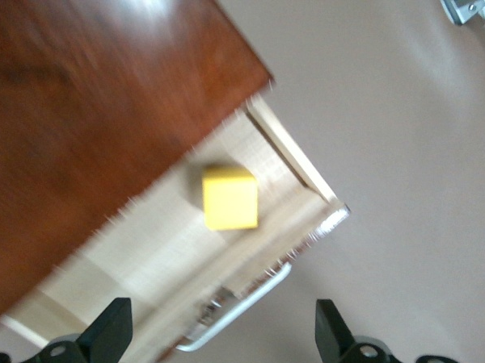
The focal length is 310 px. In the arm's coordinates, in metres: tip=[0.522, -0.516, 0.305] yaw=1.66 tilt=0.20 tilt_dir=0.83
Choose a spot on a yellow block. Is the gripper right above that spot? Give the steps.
Yellow block: at (229, 187)
Going straight down, the gripper lands at: (212, 227)
Offset right in the picture: about 0.018 m
Offset up in the picture: about 0.039 m
Picture right, in the arm's axes = (cos(yaw), sin(yaw)) = (cos(1.66), sin(1.66)) = (-0.089, 0.996)
Picture up, in the arm's axes = (-sin(yaw), cos(yaw)) = (-0.996, -0.089)
Move = offset right * picture right + offset up * picture up = 0.018 * (-0.089, 0.996) + 0.039 * (-0.996, -0.089) = (-0.040, 0.014) m
Goal = tip + move = (0.522, -0.516) + (-0.040, 0.014) = (0.482, -0.502) m
Distance to move = sqrt((-0.040)^2 + 0.014^2) = 0.042 m
Lined up (within 0.02 m)? 0.042 >= 0.02, so no
